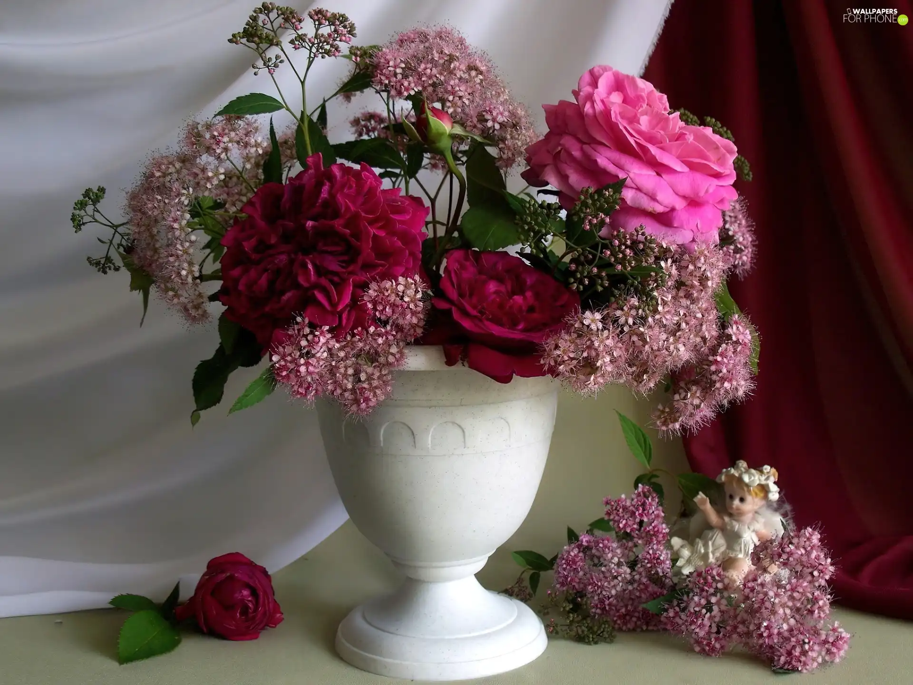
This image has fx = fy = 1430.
farther target (the pink spirea blossom cluster located at [662, 341], the angel figurine) ... the angel figurine
camera range to the figurine's flower crown ... 67.9 cm
direct distance the large pink rose located at [636, 154]–the figurine's flower crown located at [753, 478] ... 18.1 cm
camera depth of the crimson rose bloom located at [318, 249] ... 55.8 cm
